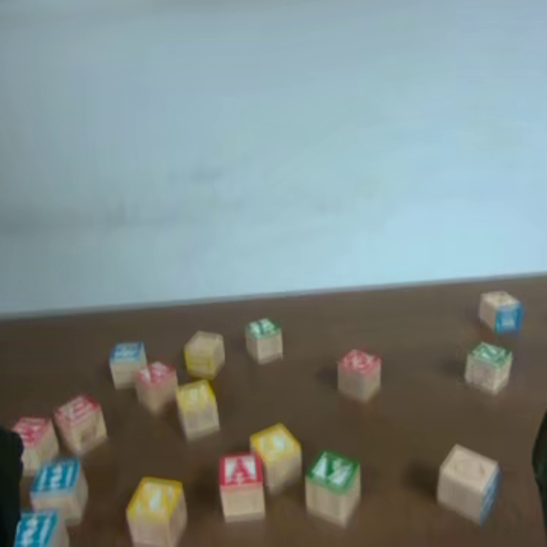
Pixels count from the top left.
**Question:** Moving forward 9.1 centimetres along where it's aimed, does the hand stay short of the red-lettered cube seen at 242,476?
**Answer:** Yes.

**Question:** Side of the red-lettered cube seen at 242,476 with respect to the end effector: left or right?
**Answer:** Left.

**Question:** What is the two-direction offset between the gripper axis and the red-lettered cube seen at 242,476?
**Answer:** 1.4 centimetres left, 21.0 centimetres down.

